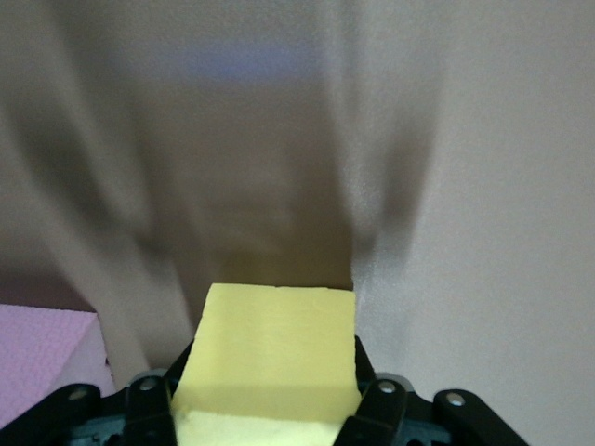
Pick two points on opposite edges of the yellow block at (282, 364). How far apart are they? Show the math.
Real span ≈ 5.7 cm
Opposite edges: (185, 364), (355, 364)
Apparent span = 355 - 185 = 170 px
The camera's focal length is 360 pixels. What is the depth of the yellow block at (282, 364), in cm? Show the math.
Distance from the camera = focal length × real span / apparent span = 360 × 5.7 / 170 = 12.1 cm
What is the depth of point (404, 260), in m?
0.149
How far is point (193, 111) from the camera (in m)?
0.118
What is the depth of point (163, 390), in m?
0.111
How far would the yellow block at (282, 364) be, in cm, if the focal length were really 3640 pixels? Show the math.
Distance from the camera = focal length × real span / apparent span = 3640 × 5.7 / 170 = 122.0 cm
